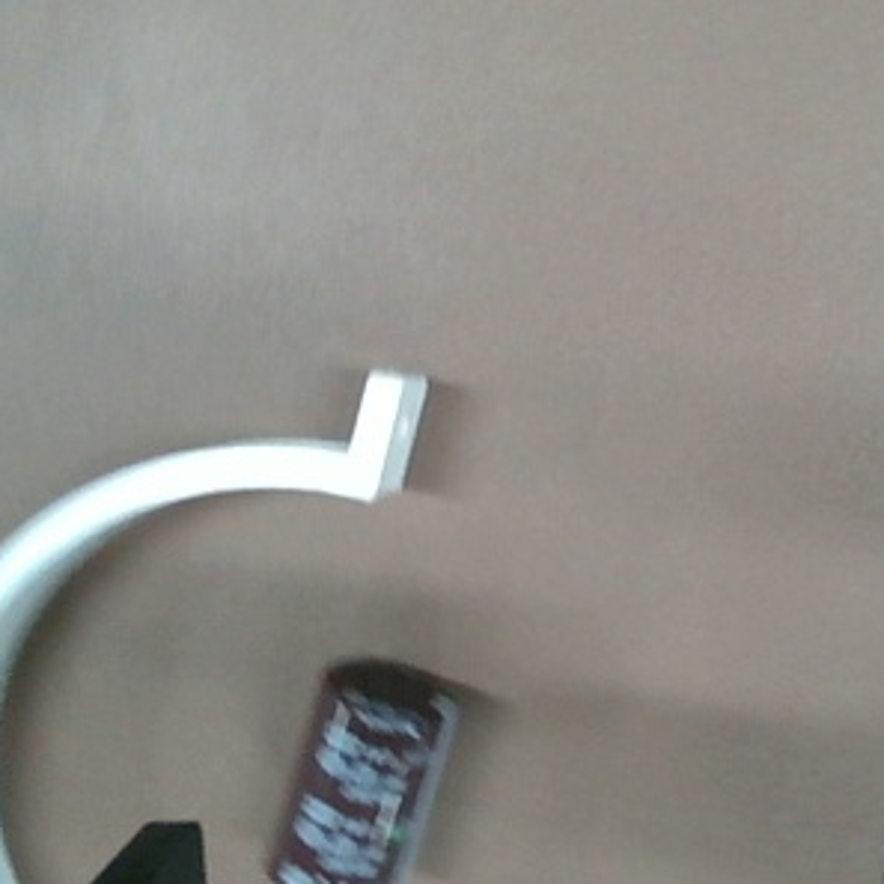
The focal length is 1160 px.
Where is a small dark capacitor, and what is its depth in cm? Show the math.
Position in the image: (364, 787)
Endpoints: (299, 769), (430, 809)
Span in pixels = sqrt((430 - 299)^2 + (809 - 769)^2) = 137 px
True span: about 3.0 cm
Depth = focal length * true span / span in pixels = 1160 * 3.0 / 137 = 25.4 cm
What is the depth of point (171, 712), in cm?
26.4
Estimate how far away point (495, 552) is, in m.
0.258
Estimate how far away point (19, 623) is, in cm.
25.4
